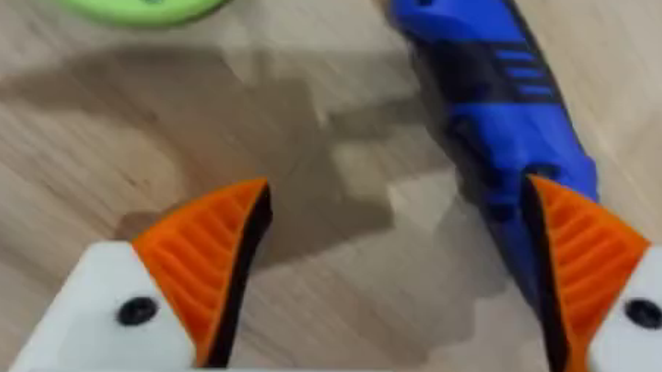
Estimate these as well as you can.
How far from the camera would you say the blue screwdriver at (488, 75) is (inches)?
7.8 inches

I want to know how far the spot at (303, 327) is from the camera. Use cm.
23.5 centimetres

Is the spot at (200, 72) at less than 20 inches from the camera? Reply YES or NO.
YES

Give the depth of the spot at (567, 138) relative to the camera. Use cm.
21.2 centimetres

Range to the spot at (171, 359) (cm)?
12.1 centimetres

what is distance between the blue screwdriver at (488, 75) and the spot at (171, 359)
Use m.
0.145 metres

